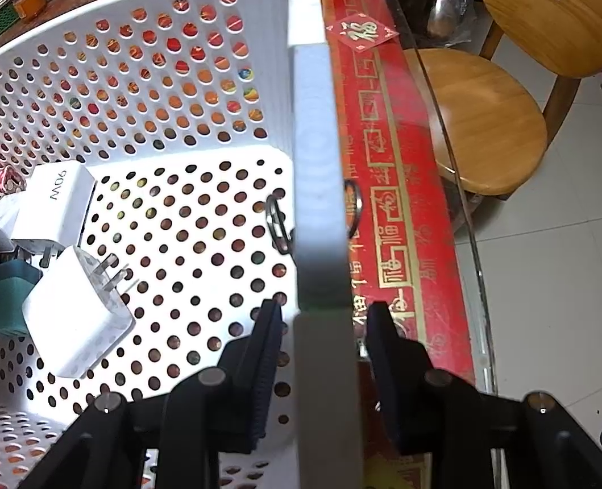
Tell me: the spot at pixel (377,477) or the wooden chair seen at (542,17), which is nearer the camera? The spot at pixel (377,477)
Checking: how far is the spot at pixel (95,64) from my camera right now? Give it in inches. 6in
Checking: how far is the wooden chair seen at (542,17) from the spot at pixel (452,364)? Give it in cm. 79cm
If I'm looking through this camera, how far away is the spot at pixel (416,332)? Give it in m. 0.18m
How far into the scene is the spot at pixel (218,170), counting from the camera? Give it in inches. 8in
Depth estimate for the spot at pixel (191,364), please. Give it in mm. 170mm
